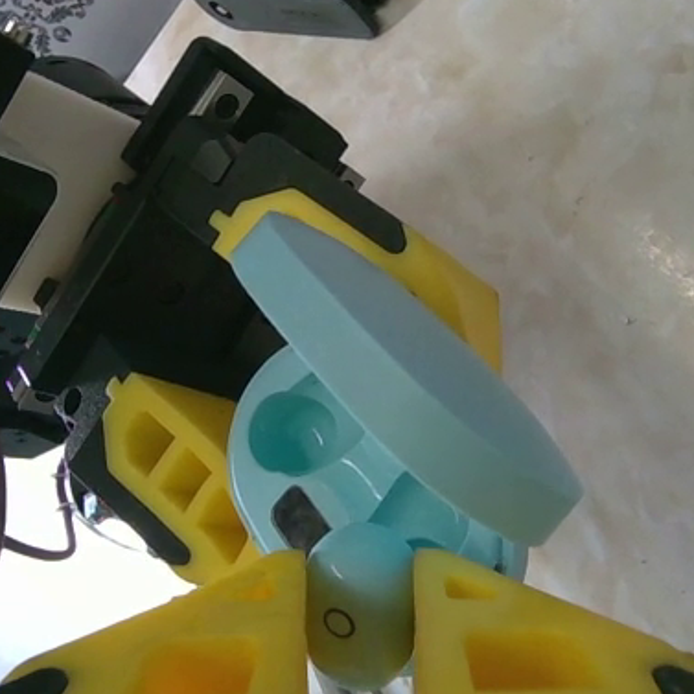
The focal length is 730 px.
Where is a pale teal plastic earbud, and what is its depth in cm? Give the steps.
Pixel: (361, 564)
Endpoints: (360, 523), (360, 689)
Span in pixels = 689 - 523 = 166 px
Real span ≈ 1.9 cm
Distance from the camera = focal length · real span / span in pixels = 730 · 1.9 / 166 = 8.4 cm
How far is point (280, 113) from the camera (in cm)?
17.2
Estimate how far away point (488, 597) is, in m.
0.08
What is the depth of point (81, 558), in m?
0.49
